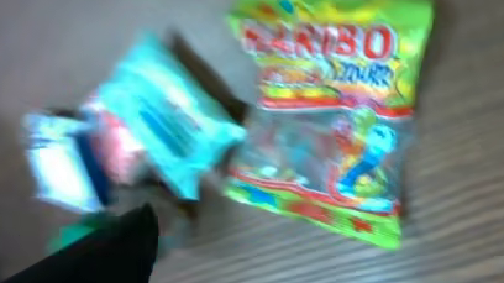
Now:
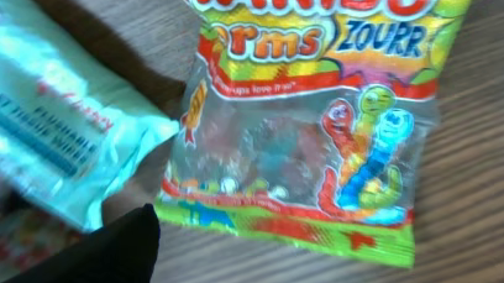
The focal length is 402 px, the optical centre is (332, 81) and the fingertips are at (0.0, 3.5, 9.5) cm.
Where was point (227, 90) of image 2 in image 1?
[266, 104]
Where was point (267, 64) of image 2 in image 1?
[290, 88]
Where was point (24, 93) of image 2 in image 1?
[164, 106]
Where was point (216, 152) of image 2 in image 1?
[264, 148]
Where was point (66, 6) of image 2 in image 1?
[191, 56]
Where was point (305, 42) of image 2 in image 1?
[312, 75]
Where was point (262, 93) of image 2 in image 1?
[288, 107]
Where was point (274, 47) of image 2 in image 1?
[294, 78]
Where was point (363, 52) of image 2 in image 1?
[351, 83]
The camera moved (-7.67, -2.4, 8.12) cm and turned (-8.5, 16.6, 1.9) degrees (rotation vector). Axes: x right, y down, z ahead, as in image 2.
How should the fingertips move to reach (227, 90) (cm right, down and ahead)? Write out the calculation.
Match in image 1: (266, 104)
Lens distortion: small
Without the rotation = (266, 104) rotated by (8.5, -16.6, -1.9) degrees = (136, 48)
Shift in x = 136 - 227 = -91 px
Pixels from centre = 136 - 332 = -196 px
Depth = (focal length × move right - pixels from centre × move ahead) / shift = (402 × (-7.67) - (-196) × 8.12) / (-91) = (-3083.34 - (-1591.52)) / (-91) = -1491.82 / (-91) = 16.4 cm
Right of the camera = (x - centre x) × depth / focal length = (227 - 332) × 16.4 / 402 = -4.3 cm
Down from the camera = (y - centre y) × depth / focal length = (90 - 81) × 16.4 / 402 = 0.4 cm
Offset = (right, down, depth) - fingertips = (-4.3, 0.4, 16.4) - (0.0, 3.5, 9.5) = (-4.3, -3.1, 6.9) cm
Is that point where the fingertips would close? no
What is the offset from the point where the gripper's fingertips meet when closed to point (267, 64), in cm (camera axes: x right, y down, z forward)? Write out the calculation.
Match in image 1: (290, 88)
Lens distortion: small
Without the rotation = (290, 88) rotated by (8.5, -16.6, -1.9) degrees = (163, 29)
Shift in x = 163 - 267 = -104 px
Pixels from centre = 163 - 332 = -169 px
Depth = (focal length × move right - pixels from centre × move ahead) / shift = (402 × (-7.67) - (-169) × 8.12) / (-104) = (-3083.34 - (-1372.28)) / (-104) = -1711.06 / (-104) = 16.5 cm
Right of the camera = (x - centre x) × depth / focal length = (267 - 332) × 16.5 / 402 = -2.7 cm
Down from the camera = (y - centre y) × depth / focal length = (64 - 81) × 16.5 / 402 = -0.7 cm
Offset = (right, down, depth) - fingertips = (-2.7, -0.7, 16.5) - (0.0, 3.5, 9.5) = (-2.7, -4.2, 7.0) cm
Is that point where the fingertips would close? no
